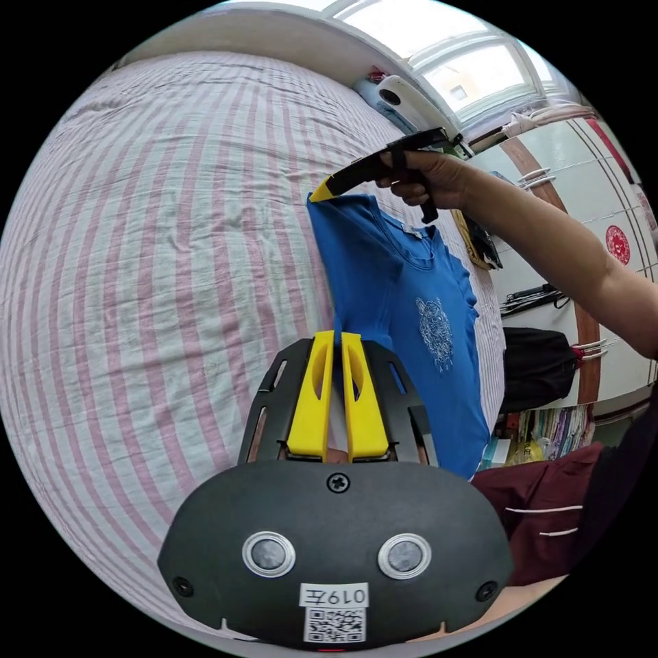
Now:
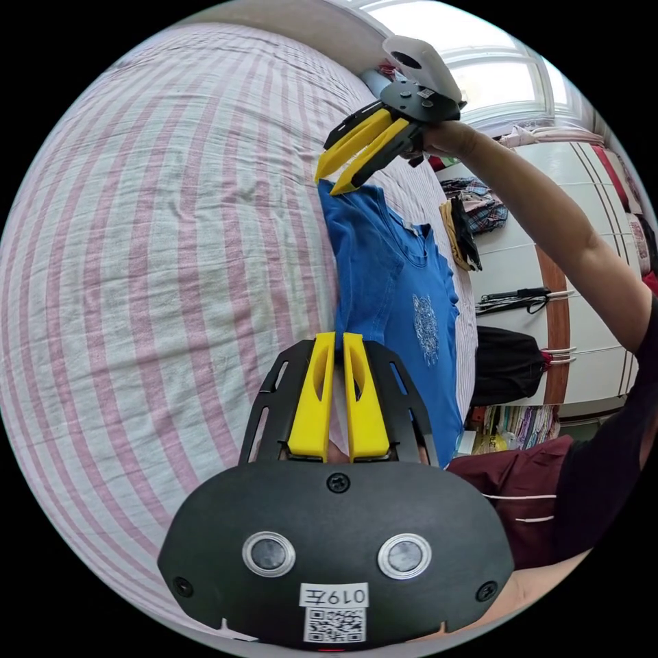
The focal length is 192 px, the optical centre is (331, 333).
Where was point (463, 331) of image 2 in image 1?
[486, 333]
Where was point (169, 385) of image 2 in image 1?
[169, 385]
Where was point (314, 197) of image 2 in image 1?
[302, 215]
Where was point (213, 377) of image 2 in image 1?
[205, 380]
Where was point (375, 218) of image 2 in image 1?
[368, 225]
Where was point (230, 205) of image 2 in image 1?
[219, 233]
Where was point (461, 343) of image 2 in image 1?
[484, 347]
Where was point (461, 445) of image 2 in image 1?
[495, 455]
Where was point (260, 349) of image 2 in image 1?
[247, 357]
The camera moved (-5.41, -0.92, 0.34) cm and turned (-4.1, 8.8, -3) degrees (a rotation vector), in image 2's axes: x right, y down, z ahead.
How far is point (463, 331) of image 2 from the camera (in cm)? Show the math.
In image 1: (486, 333)
Lens distortion: too large to triangulate
Estimated depth ≈ 86.1 cm
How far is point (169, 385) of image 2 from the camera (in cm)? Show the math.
In image 1: (169, 385)
Lens distortion: too large to triangulate
Estimated depth ≈ 12.0 cm
